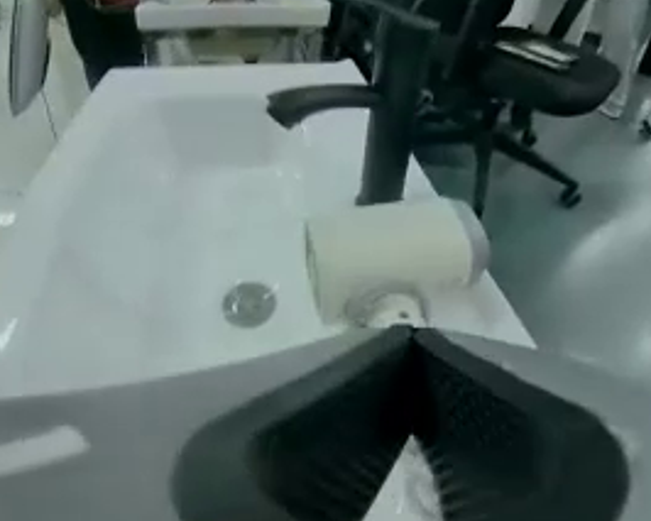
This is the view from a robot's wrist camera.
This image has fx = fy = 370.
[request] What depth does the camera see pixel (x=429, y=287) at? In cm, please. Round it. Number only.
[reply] 24
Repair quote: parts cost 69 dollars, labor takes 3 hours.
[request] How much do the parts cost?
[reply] 69 dollars
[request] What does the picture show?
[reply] A gripper with dark, ridged fingers is over a white sink with a black faucet and a pale cylindrical object on its edge, with a black office chair behind.
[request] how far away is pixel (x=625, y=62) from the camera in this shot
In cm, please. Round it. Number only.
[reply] 115
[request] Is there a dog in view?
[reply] No, there isn't.
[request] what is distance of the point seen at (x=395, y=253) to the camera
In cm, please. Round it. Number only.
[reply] 23
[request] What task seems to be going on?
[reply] The gripper seems to be reaching toward the pale cylindrical object on the sink's edge.
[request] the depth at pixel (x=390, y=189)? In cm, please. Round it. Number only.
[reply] 31
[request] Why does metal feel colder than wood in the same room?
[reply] Metal conducts heat away from your skin faster than wood does.
